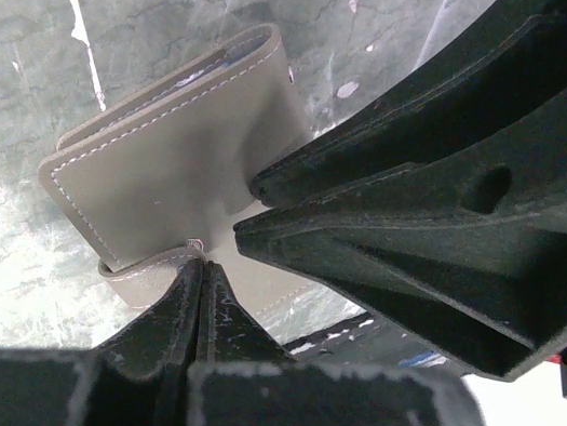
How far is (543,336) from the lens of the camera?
0.102 metres

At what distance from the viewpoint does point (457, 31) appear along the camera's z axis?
7.04 inches

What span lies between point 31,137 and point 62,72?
2.1 centimetres

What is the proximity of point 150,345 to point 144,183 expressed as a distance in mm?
64

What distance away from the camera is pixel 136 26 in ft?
0.406

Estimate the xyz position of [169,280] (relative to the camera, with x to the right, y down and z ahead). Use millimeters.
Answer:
(-39, 23, 153)

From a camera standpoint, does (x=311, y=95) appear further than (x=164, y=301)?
Yes

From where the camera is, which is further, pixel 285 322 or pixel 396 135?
pixel 285 322

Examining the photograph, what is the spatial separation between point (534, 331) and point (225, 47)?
105mm

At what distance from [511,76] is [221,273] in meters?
0.081

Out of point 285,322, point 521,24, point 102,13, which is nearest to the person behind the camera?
point 521,24

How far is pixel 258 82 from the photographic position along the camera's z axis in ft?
0.439

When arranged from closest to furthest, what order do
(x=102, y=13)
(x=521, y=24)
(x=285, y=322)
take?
(x=521, y=24), (x=102, y=13), (x=285, y=322)

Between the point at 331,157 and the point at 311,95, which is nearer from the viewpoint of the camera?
the point at 331,157

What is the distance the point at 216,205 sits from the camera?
5.93 inches

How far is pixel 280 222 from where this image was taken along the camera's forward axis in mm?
124

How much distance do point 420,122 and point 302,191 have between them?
1.73 inches

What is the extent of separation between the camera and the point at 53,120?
12.7 cm

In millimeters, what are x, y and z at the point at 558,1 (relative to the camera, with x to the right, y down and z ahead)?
(49, -38, 90)

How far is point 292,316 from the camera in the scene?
23.4 centimetres

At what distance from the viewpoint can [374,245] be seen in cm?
11.5

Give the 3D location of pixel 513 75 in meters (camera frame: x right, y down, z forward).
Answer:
(0.047, -0.028, 0.102)
